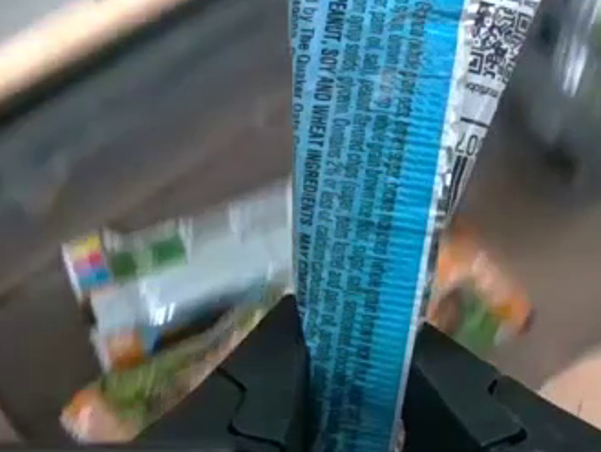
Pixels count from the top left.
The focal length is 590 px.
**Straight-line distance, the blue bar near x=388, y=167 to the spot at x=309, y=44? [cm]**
1.8 centimetres.

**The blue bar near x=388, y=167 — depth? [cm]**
7.6 centimetres.

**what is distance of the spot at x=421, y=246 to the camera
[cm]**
7.7 centimetres.

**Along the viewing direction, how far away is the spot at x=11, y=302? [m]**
0.206 metres.

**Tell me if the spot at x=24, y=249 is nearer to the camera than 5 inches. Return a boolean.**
False

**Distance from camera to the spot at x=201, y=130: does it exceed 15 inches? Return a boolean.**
False

